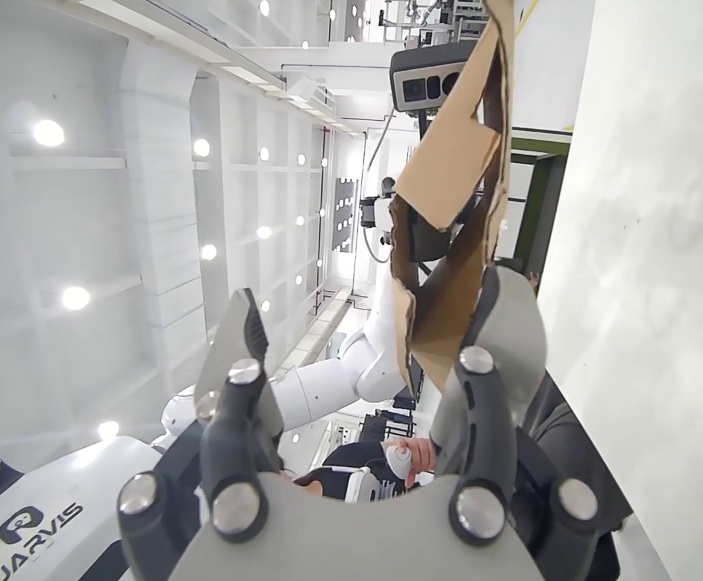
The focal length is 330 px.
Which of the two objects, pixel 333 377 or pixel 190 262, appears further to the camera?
pixel 190 262

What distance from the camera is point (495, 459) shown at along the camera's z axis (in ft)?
0.215

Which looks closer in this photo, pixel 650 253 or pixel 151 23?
pixel 650 253

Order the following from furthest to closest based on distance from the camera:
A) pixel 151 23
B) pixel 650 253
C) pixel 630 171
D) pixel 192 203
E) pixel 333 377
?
pixel 192 203 > pixel 151 23 > pixel 333 377 > pixel 630 171 > pixel 650 253

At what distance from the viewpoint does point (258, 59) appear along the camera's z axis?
4274 millimetres

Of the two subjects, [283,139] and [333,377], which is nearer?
[333,377]

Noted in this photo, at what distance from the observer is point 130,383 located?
3.921 metres

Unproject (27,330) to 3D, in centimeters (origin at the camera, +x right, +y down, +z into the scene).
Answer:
(-300.6, 37.5, 298.2)

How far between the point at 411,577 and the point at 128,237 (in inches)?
177.63

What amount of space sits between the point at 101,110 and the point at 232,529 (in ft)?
15.051

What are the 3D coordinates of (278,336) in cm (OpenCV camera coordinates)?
(-129.5, 77.8, 586.0)

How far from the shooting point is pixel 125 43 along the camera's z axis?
10.990ft

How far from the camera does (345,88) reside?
4373 mm

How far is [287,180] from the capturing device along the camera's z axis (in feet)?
18.196

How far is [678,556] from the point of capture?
208mm

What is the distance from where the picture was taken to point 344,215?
635.6 centimetres

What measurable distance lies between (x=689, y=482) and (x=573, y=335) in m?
0.229

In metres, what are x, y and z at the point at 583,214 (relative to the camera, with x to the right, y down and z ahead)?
(0.323, -0.108, 0.415)

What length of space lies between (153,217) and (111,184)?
0.509 m

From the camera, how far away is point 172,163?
12.811 feet

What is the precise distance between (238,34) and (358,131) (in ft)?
8.333

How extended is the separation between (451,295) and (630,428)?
0.299m

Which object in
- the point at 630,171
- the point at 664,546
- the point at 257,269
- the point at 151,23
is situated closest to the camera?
the point at 664,546
